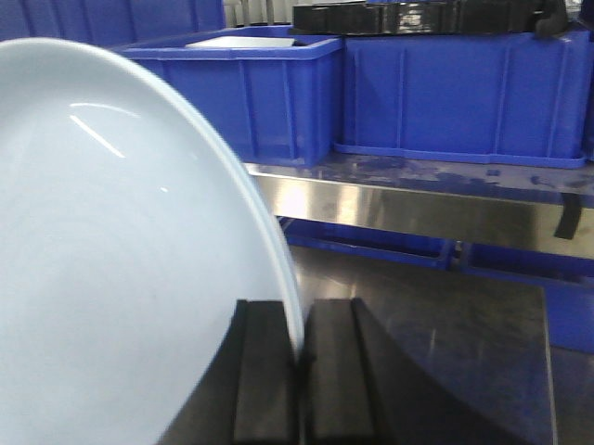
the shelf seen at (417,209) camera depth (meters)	0.549
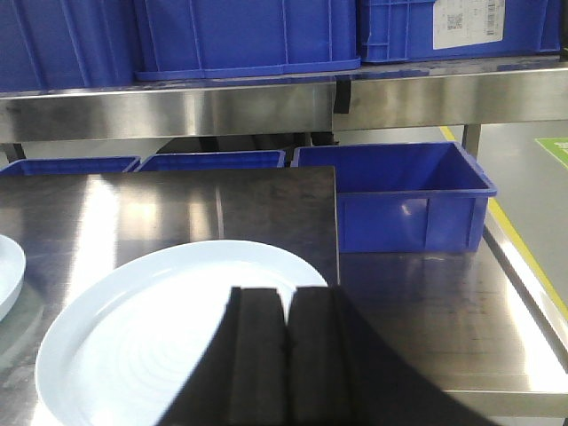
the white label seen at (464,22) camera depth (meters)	0.657
